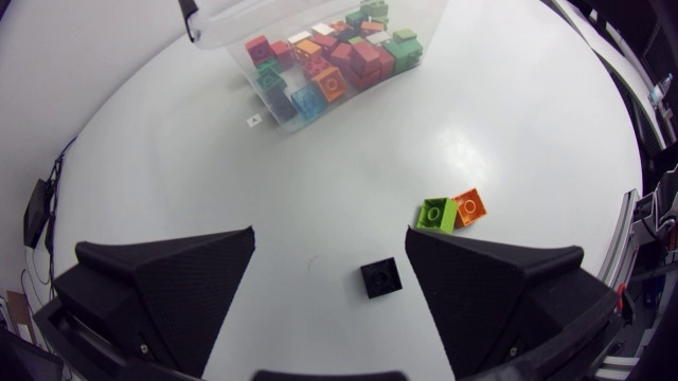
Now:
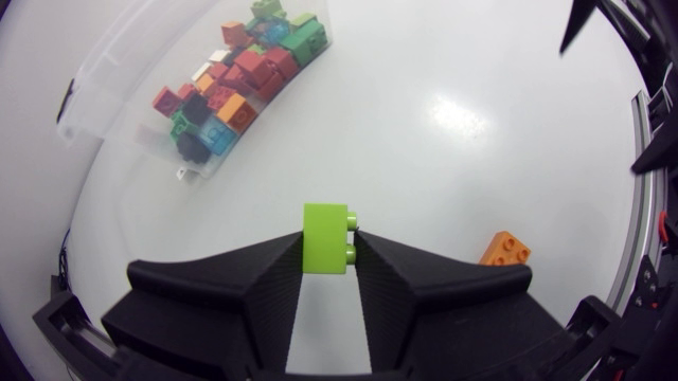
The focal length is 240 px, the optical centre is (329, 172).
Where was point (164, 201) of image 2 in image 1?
[223, 142]
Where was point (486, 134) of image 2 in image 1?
[514, 179]
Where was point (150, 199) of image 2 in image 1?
[204, 135]
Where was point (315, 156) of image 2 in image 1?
[393, 150]
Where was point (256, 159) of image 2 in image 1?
[340, 135]
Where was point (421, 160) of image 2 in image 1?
[468, 181]
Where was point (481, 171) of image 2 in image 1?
[504, 203]
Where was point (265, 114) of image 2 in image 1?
[354, 100]
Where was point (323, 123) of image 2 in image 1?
[404, 127]
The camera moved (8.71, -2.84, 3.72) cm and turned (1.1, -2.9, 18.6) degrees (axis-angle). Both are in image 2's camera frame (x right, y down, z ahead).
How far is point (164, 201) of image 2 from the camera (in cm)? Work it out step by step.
Same point in image 1: (223, 142)
Lens distortion: too large to triangulate
Estimated depth ≈ 25.8 cm
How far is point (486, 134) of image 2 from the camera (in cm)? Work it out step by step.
Same point in image 1: (514, 179)
Lens distortion: too large to triangulate
Estimated depth ≈ 18.5 cm
